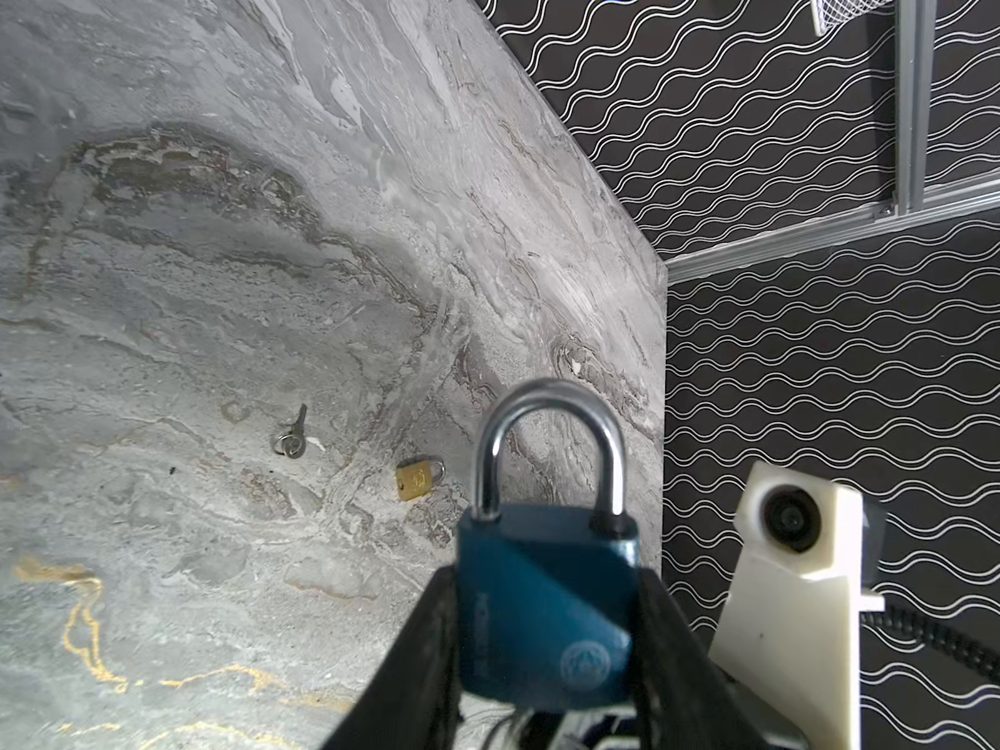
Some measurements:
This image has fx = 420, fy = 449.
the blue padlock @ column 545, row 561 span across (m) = 0.04
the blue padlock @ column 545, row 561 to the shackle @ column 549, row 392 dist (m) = 0.03
